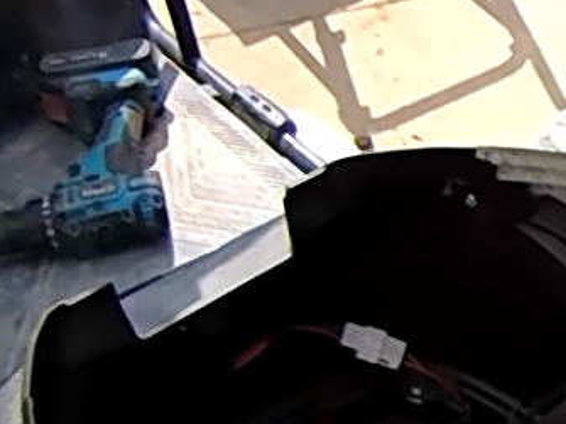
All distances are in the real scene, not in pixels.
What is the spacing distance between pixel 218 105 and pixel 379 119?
548mm

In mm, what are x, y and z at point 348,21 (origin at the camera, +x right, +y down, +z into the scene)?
(114, -331, 1682)

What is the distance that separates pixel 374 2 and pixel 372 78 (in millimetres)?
207

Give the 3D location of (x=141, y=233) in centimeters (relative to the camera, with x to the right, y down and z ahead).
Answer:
(-12.1, 1.9, 83.5)

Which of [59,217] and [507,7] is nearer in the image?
[59,217]

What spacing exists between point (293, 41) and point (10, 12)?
2.512 ft

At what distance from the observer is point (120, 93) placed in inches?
36.79

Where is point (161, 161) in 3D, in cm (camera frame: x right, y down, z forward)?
(-11.7, -4.9, 94.3)

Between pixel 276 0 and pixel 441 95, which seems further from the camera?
pixel 276 0

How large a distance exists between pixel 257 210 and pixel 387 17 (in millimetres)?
863

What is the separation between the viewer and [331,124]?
152.2 centimetres

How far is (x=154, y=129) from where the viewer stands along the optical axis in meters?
0.973

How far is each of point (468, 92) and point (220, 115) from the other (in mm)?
666

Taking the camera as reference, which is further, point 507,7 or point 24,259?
point 507,7

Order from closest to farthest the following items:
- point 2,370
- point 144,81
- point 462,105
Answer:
point 2,370 → point 144,81 → point 462,105

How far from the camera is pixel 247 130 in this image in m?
0.978

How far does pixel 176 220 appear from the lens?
2.843 ft

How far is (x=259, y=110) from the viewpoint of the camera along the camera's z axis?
1001 mm

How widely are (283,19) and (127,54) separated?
799 mm

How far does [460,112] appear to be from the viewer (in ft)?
5.012

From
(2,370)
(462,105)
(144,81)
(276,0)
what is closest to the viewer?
(2,370)

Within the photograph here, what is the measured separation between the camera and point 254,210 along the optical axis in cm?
88.1

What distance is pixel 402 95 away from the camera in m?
1.546
